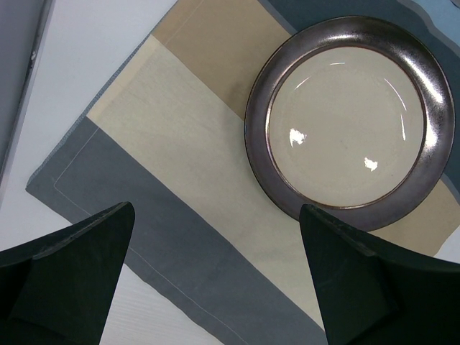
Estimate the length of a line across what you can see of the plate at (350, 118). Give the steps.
Physical span ≈ 22.2 cm
Opposite edges: (248, 104), (453, 138)
Span in pixels = sqrt((453 - 248)^2 + (138 - 104)^2) = 208 px
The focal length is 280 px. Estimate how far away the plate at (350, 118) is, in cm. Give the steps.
Depth = focal length * physical span / span in pixels = 280 * 22.2 / 208 = 29.9 cm
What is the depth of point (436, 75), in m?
0.29
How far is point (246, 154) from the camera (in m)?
0.31
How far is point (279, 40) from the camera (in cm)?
29.9
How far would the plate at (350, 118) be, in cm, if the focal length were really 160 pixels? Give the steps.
Depth = focal length * physical span / span in pixels = 160 * 22.2 / 208 = 17.1 cm
